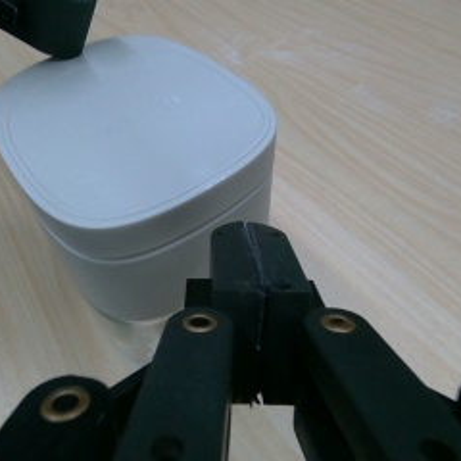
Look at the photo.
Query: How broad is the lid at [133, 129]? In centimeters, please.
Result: About 7.2 cm, judging by the image.
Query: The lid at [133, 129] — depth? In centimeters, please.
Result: It's about 12.0 cm away.
